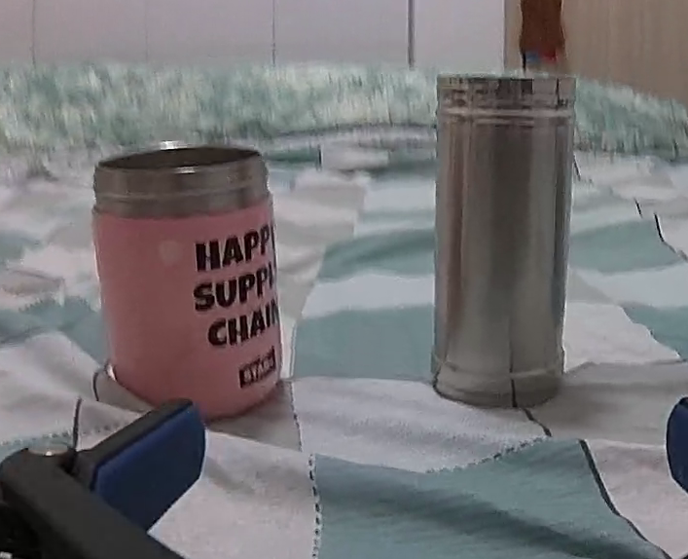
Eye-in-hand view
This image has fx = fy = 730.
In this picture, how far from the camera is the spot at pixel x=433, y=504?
22.3 centimeters

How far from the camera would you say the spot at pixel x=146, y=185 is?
28.9 centimeters

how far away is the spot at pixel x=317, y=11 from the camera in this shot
222.9 centimeters

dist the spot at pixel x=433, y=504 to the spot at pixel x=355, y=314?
24.0 centimeters

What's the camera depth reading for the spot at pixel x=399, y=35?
224.0 centimeters

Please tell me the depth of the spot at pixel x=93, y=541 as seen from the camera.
7.7 centimeters

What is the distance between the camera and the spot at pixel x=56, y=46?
229.4 centimeters

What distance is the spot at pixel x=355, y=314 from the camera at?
45.6 centimeters

